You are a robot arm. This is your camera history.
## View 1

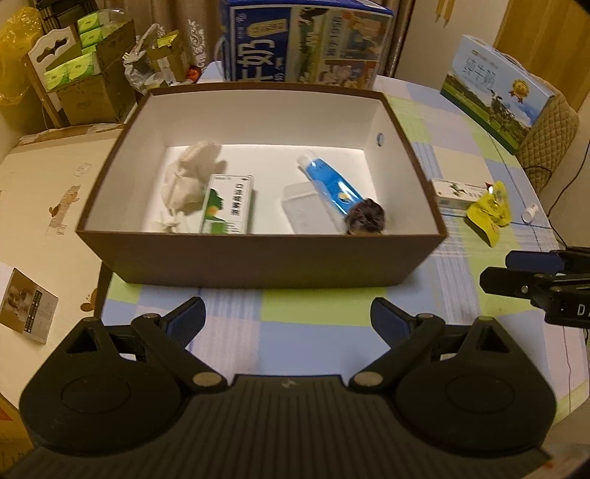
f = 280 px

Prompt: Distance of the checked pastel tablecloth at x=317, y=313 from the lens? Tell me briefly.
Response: I'd say 11.6 inches.

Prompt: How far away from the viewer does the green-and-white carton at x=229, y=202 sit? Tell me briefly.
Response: It's roughly 12.9 inches from the lens.

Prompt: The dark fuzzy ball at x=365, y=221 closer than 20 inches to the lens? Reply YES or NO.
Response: YES

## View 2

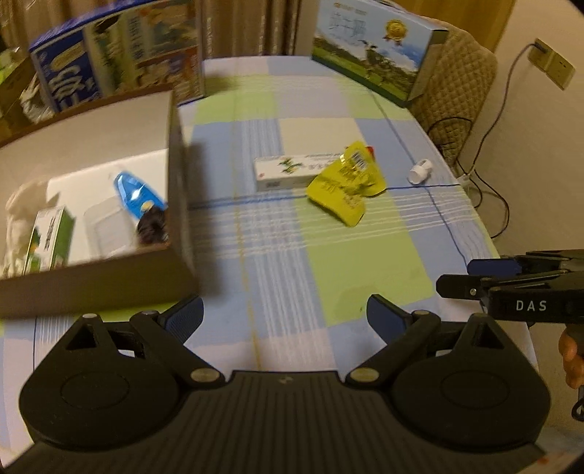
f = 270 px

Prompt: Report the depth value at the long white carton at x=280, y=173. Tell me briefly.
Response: I'd say 13.6 inches.

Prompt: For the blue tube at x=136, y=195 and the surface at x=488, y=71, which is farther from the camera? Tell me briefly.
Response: The surface at x=488, y=71 is deeper.

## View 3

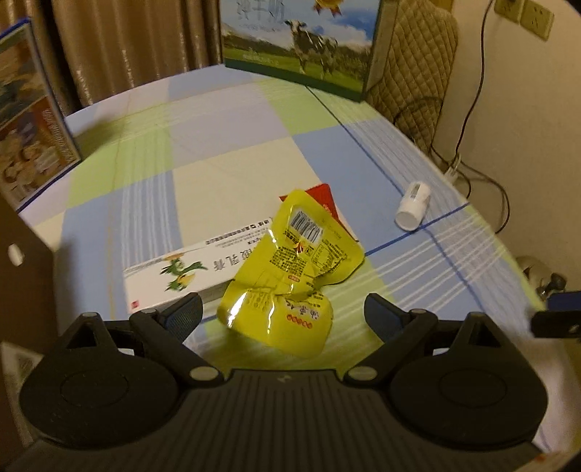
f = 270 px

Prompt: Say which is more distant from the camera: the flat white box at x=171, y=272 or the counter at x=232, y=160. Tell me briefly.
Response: The counter lies farther out.

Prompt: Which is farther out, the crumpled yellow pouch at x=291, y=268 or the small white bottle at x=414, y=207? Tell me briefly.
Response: It would be the small white bottle.

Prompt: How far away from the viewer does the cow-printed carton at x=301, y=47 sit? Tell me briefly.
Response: It's about 13.6 inches away.

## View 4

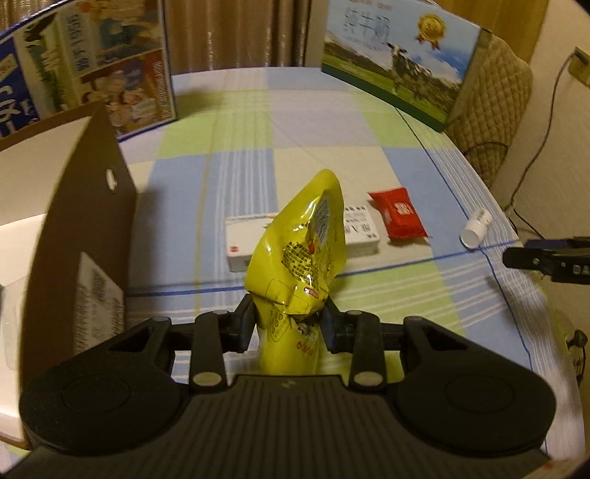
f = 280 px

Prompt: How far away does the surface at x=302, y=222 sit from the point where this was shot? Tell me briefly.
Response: Somewhere near 5.1 inches.

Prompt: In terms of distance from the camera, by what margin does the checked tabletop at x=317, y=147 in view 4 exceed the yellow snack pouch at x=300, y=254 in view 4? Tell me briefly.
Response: 7.9 inches, approximately.

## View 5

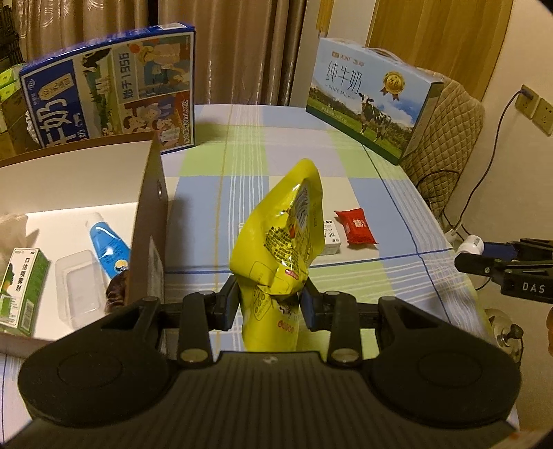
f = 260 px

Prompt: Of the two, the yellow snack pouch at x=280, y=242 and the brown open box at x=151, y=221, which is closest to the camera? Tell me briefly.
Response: The yellow snack pouch is closer to the camera.

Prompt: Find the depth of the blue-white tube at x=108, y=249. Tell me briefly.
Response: I'd estimate 10.6 inches.

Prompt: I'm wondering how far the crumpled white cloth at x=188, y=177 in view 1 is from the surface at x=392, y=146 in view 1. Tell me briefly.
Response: Somewhere around 10.4 inches.

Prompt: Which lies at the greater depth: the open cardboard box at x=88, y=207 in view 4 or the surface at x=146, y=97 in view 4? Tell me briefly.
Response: That would be the surface at x=146, y=97 in view 4.

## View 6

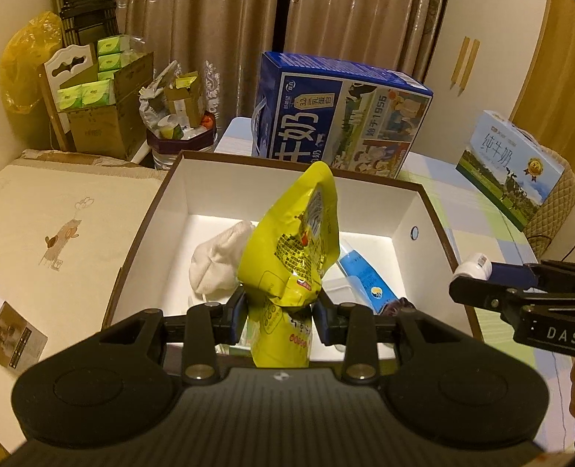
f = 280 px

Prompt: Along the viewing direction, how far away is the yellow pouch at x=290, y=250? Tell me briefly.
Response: Around 5.0 inches.

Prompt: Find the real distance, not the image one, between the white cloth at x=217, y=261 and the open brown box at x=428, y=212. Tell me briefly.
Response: 11.1 inches or so.

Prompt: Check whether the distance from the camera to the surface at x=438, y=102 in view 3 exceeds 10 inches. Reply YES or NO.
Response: YES

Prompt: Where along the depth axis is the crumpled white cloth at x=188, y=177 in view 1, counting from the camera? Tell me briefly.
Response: I'd estimate 12.7 inches.

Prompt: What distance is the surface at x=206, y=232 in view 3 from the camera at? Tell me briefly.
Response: It's 9.3 inches away.

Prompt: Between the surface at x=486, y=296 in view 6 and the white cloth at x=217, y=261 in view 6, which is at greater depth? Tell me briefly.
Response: Farther: the white cloth at x=217, y=261 in view 6

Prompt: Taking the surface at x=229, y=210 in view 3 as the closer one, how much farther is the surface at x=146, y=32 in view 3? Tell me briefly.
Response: Close to 26.2 inches.

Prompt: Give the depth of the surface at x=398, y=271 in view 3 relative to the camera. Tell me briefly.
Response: I'd estimate 8.6 inches.

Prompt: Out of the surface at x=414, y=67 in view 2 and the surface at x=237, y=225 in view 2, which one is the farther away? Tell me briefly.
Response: The surface at x=414, y=67 in view 2 is further.

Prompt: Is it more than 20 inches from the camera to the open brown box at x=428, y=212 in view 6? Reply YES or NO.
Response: NO

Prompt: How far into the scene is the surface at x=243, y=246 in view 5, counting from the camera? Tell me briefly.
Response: 4.9 inches from the camera.

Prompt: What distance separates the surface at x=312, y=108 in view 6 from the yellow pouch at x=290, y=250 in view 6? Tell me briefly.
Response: ~11.6 inches

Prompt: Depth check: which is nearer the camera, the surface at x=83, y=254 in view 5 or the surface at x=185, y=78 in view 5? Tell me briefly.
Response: The surface at x=83, y=254 in view 5 is nearer the lens.

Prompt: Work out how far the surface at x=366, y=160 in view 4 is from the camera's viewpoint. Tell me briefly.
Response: Roughly 12.7 inches from the viewpoint.

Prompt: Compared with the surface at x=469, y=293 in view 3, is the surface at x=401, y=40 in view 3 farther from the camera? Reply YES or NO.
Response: YES

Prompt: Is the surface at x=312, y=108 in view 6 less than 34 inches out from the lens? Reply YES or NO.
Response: YES

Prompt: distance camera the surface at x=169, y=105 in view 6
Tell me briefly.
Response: I'd say 36.0 inches.

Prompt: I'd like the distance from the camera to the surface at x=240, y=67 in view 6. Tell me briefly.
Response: Its depth is about 51.0 inches.

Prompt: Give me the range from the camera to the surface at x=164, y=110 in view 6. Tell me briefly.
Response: The depth is 37.6 inches.

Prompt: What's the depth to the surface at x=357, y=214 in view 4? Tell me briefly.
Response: 9.2 inches from the camera.

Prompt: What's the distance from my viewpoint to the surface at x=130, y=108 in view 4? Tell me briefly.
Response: It's roughly 11.5 inches from the lens.

